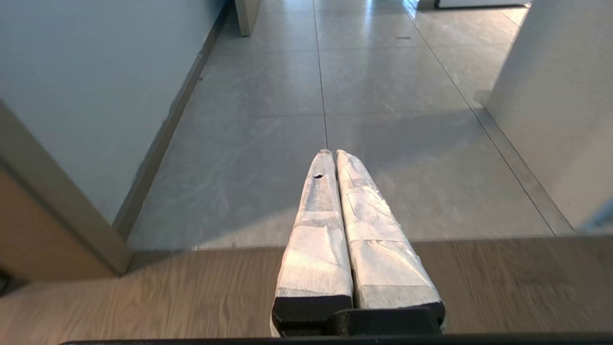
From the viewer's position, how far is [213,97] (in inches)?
56.23

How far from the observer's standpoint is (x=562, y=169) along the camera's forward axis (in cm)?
90.7

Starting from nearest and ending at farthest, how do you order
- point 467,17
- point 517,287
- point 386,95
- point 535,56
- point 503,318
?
1. point 503,318
2. point 517,287
3. point 535,56
4. point 386,95
5. point 467,17

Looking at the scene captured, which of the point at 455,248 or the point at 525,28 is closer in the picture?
the point at 455,248

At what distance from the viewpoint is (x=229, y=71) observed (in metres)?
1.59

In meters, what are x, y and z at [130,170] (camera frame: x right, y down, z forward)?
(-0.542, -0.023, 0.968)

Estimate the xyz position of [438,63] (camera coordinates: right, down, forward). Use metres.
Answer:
(0.689, -0.589, 1.588)

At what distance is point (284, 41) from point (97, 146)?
1.32 metres

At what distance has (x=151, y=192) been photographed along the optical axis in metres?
1.03

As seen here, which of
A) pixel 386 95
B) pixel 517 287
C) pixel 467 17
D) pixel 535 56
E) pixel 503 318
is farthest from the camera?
pixel 467 17

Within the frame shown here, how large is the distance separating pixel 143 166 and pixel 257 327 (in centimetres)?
64.9

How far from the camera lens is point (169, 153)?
3.816ft

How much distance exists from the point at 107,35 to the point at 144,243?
0.60m

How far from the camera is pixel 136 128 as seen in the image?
100.6 cm

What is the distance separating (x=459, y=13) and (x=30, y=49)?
7.536 ft

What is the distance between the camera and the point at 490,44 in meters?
1.73

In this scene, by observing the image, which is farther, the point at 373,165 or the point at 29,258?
the point at 373,165

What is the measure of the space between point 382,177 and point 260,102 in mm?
660

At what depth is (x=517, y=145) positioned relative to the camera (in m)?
1.11

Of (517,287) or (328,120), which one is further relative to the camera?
(328,120)

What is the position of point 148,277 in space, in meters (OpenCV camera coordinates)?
(-0.415, 0.264, 0.824)

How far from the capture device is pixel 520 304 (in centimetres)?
74.5

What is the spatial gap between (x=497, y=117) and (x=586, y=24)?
439 millimetres
